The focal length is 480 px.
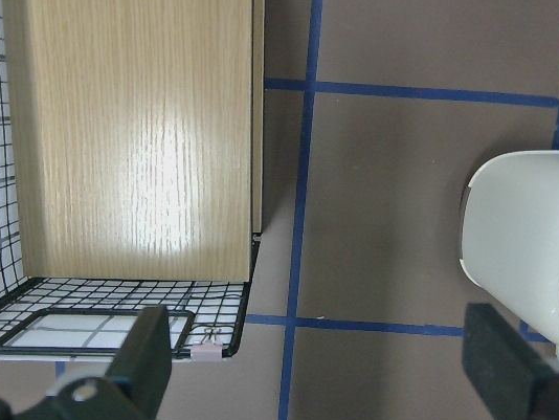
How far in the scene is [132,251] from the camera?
17.00 inches

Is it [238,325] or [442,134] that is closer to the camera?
[238,325]

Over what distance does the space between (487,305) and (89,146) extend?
1.164 ft

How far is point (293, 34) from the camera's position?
0.452 metres

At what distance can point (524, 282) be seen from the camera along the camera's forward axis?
345 mm

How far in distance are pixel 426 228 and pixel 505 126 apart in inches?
4.85

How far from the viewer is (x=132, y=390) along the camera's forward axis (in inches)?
4.31

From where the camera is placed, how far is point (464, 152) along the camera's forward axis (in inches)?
18.43

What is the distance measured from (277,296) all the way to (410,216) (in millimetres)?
154

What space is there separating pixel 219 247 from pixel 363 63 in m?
0.222

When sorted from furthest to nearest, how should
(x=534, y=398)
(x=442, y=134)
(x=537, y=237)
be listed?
(x=442, y=134) > (x=537, y=237) > (x=534, y=398)

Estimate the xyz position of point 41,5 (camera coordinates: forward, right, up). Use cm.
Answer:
(38.7, -19.3, 16.6)

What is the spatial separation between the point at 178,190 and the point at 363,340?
240 mm

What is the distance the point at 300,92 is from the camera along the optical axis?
460 millimetres

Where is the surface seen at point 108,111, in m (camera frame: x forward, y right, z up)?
(0.403, -0.143, 0.083)

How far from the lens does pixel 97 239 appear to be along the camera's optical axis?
16.64 inches

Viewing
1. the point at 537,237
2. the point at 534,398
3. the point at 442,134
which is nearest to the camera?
the point at 534,398

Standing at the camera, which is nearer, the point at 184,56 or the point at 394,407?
the point at 184,56

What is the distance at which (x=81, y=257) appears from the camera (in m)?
0.426

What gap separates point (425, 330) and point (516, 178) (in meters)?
0.187

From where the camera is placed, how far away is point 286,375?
0.501 m

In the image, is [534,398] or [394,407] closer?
[534,398]

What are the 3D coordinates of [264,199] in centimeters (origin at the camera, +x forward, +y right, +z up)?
(47.1, -1.5, 1.0)
